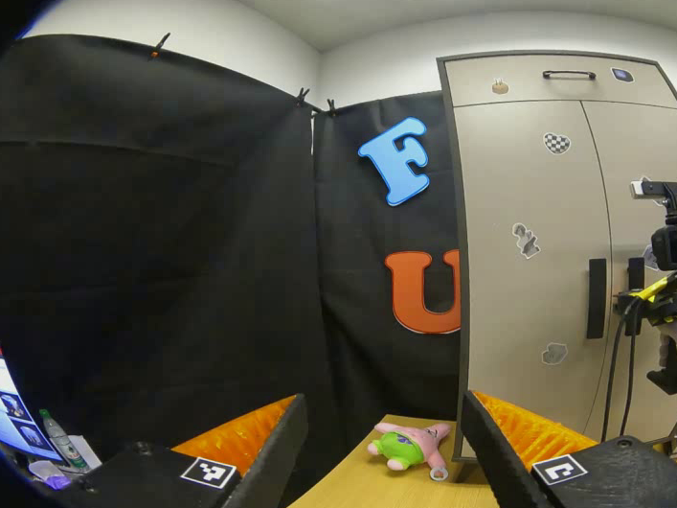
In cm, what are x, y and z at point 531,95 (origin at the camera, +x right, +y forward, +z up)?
(33.0, 40.1, 33.5)

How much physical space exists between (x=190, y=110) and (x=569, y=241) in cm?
96.5

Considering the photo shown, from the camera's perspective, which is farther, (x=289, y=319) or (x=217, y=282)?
(x=289, y=319)

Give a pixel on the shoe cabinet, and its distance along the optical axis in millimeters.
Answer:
[526,204], 422 millimeters

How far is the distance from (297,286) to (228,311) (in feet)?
0.889

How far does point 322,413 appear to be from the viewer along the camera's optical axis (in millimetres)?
1000

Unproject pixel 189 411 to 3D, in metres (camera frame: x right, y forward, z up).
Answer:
(-0.417, 0.643, -0.457)

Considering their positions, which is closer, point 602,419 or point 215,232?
point 602,419

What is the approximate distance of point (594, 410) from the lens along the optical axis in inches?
13.74

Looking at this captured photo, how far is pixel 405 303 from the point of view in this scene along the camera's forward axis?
99.4 centimetres

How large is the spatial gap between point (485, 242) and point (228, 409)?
0.816 meters

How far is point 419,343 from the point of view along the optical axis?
3.218ft

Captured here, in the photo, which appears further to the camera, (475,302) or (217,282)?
(217,282)

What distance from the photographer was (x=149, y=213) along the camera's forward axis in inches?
25.49

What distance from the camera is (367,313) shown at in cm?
106.1

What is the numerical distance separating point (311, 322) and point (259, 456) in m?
0.971

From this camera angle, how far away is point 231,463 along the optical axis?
7.9cm

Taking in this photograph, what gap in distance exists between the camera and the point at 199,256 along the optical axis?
2.459 feet
